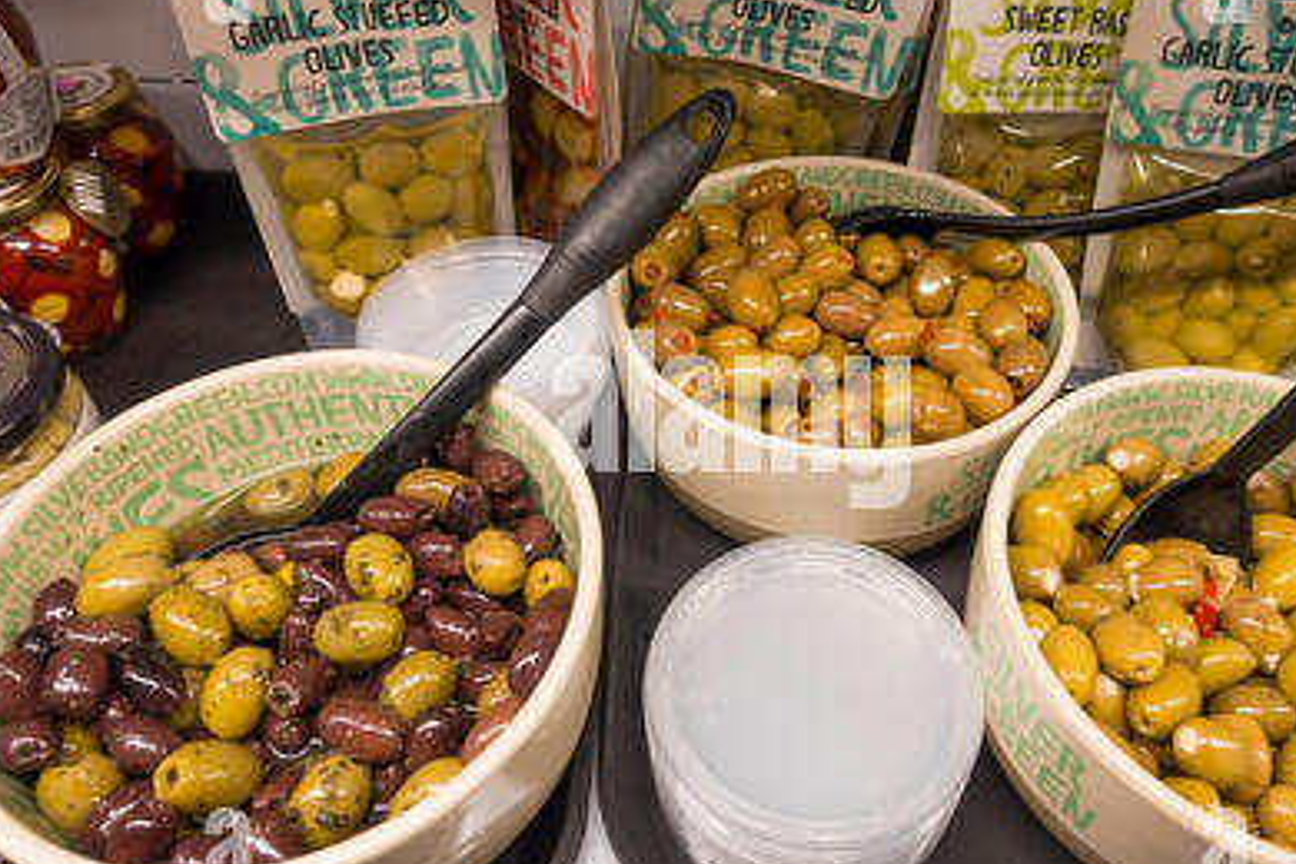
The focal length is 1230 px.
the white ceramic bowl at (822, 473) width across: 217 millimetres
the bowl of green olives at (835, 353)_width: 239 millimetres
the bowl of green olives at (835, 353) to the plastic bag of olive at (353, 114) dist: 290 millimetres
